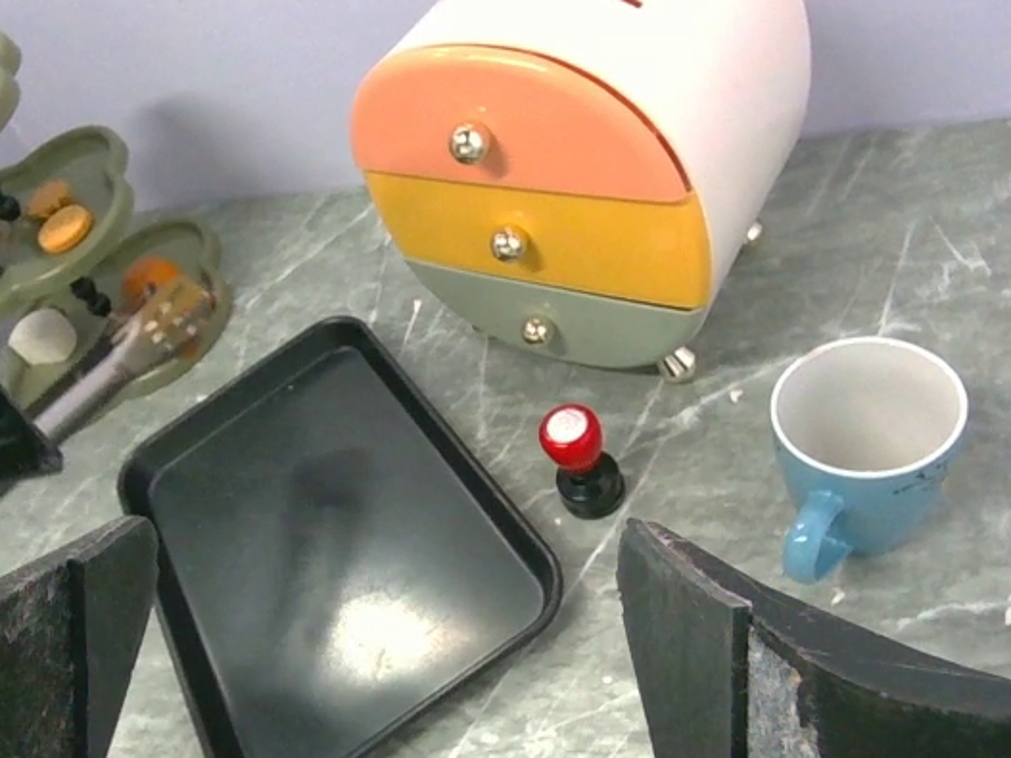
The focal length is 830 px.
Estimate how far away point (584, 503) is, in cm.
51.5
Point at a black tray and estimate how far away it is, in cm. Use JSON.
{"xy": [357, 568], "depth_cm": 56.5}
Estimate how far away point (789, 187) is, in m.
0.625
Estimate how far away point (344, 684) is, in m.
0.517
